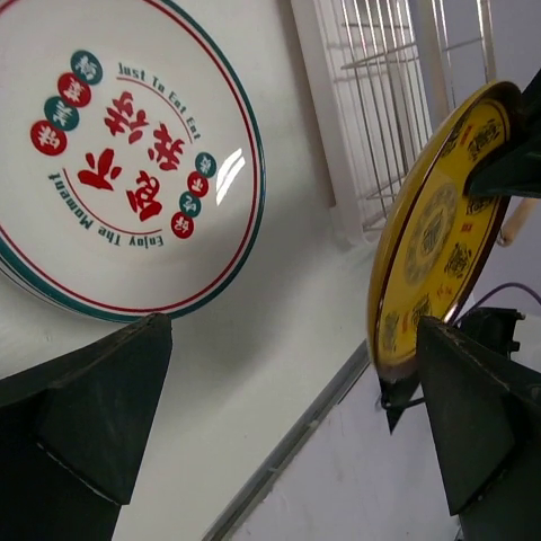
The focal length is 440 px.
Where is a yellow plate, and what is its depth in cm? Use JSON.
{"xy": [440, 233], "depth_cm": 25.4}
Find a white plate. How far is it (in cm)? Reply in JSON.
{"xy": [149, 236], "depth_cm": 28.1}
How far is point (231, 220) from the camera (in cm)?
32.8
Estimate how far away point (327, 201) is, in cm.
47.8
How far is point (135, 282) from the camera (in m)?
0.267
